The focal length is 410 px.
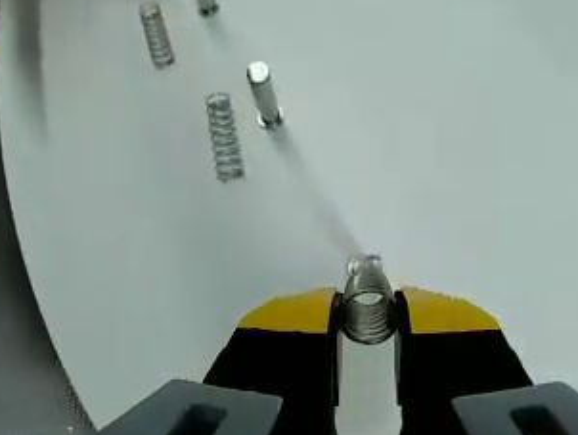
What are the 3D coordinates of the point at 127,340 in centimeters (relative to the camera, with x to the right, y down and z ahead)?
(-9.8, 7.8, 22.7)

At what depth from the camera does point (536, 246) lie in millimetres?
216

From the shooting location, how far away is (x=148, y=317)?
0.749 feet

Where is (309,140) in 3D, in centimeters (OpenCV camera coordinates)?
(1.2, -4.5, 23.9)

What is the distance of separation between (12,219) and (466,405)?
0.330 metres

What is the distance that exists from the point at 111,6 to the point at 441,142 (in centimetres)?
26.7

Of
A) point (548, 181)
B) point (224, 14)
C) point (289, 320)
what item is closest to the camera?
point (289, 320)

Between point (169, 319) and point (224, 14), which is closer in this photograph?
point (169, 319)

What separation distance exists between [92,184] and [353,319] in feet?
0.652

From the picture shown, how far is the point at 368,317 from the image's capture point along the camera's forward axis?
118 millimetres

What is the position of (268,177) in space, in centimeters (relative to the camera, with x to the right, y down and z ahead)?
(-1.2, -2.3, 23.7)

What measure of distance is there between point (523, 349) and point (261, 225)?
0.172 m

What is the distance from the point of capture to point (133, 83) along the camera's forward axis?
0.255 m

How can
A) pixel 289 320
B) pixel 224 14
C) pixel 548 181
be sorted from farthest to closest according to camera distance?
pixel 224 14 → pixel 548 181 → pixel 289 320

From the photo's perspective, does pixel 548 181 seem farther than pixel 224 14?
No

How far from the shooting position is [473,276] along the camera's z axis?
0.217 m

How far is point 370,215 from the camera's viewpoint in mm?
228

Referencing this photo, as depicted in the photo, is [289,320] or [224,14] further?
[224,14]

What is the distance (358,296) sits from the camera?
0.125m

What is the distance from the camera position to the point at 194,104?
0.249 meters

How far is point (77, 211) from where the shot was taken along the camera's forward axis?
0.243 metres

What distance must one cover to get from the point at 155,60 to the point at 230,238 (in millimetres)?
130

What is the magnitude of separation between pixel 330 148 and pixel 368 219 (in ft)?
0.156
